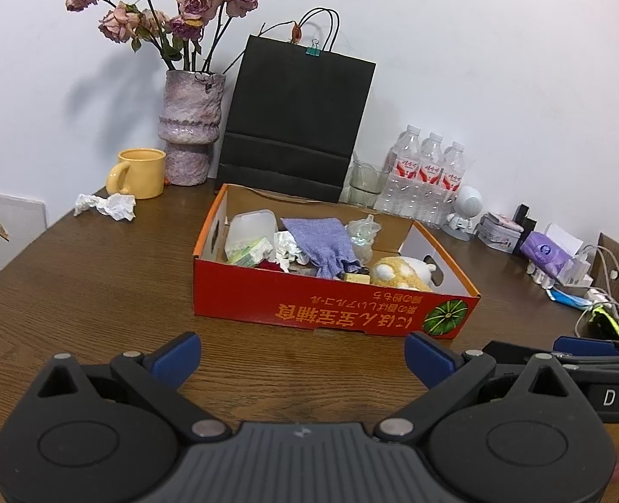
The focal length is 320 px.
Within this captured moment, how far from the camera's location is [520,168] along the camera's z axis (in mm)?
756

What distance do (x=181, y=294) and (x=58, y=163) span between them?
2.353 ft

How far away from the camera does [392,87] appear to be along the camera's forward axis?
25.89 inches

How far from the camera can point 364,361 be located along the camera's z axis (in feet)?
1.053

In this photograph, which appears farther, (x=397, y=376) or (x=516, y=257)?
(x=516, y=257)

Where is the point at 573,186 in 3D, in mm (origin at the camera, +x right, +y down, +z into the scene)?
(882, -219, 784)

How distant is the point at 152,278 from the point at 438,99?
714 millimetres

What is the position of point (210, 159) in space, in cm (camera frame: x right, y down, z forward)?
(-22.8, -21.2, 69.5)

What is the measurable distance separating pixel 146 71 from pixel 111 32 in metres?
0.267

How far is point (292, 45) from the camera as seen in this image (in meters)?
0.524

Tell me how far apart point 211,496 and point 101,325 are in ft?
1.005

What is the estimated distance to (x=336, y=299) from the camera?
0.324 m

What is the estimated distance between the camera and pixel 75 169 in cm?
69.2

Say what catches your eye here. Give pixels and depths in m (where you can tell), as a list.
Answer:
- red box [331,307]: 0.330 m
- yellow mug [139,174]: 0.509 m
- clear tub [250,230]
- table [90,277]: 0.322 m
- plush toy [399,271]: 0.396 m
- crumpled tissue [105,205]: 0.450 m

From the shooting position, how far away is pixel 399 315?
0.346 meters

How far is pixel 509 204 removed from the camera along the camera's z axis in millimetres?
810

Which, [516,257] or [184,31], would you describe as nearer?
[184,31]

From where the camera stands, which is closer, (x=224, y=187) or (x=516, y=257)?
(x=224, y=187)
